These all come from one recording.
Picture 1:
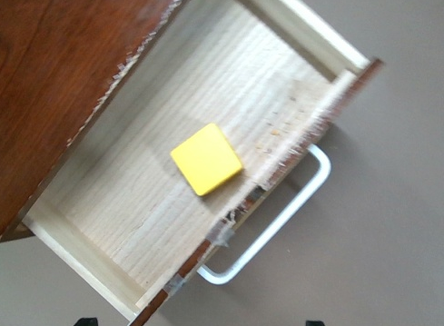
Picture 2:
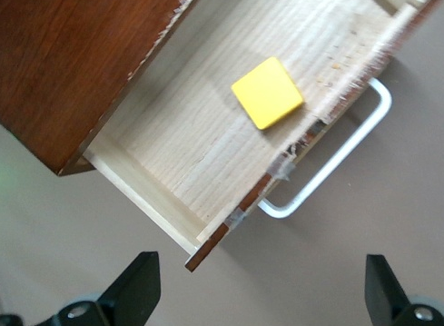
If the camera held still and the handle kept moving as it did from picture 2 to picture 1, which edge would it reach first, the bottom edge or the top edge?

the bottom edge

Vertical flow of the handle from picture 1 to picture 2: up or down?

up

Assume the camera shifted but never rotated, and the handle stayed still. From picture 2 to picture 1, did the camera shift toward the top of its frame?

yes

